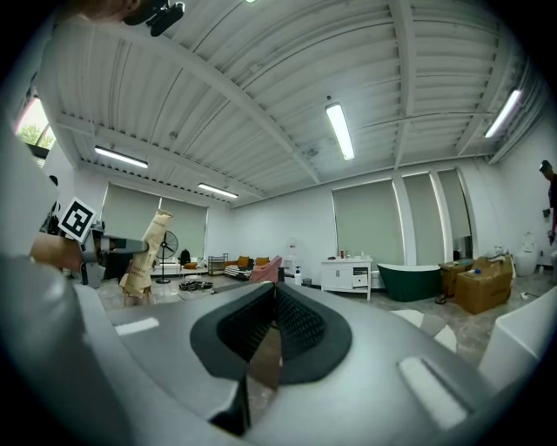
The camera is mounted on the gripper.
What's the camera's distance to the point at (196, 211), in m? 4.16 meters
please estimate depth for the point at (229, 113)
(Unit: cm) 143 centimeters
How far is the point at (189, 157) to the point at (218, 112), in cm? 127 centimeters
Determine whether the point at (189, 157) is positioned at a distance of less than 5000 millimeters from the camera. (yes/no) yes
